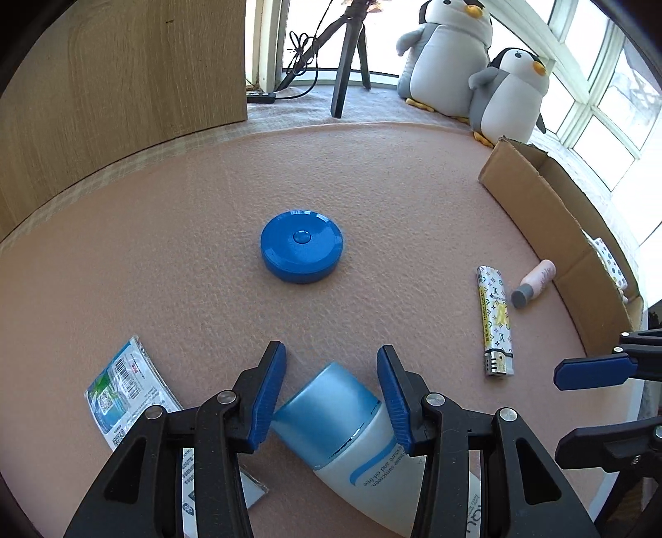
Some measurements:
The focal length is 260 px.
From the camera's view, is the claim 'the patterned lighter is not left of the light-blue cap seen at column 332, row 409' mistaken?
No
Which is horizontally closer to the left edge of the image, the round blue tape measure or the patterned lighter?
The round blue tape measure
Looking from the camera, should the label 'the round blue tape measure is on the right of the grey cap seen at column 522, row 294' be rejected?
Yes
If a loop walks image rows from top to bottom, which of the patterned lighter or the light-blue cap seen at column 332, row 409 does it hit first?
The patterned lighter
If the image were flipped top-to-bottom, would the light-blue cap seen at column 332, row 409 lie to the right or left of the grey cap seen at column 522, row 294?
Left
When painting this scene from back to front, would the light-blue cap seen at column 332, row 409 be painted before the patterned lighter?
No
